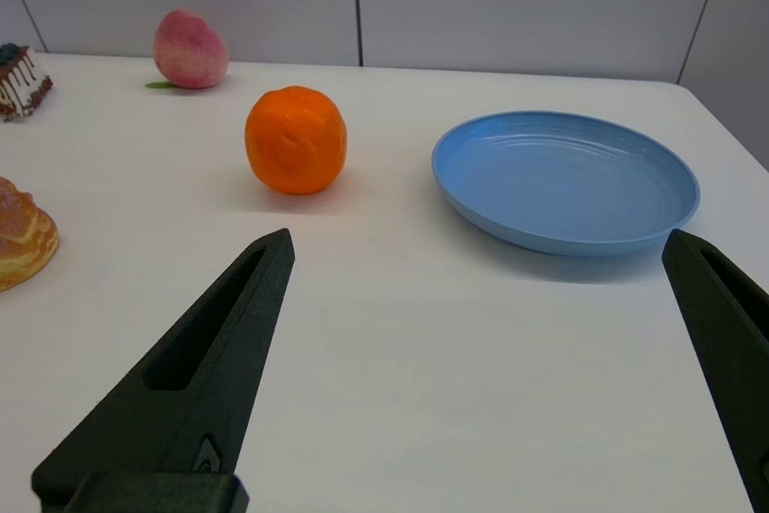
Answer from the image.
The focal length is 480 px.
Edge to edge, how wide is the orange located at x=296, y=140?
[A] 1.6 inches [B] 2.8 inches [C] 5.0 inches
B

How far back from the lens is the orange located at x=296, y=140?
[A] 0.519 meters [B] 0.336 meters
B

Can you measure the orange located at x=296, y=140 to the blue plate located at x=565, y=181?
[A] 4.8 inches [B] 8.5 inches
B

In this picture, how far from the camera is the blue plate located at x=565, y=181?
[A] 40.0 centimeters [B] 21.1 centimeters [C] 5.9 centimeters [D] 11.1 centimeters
A

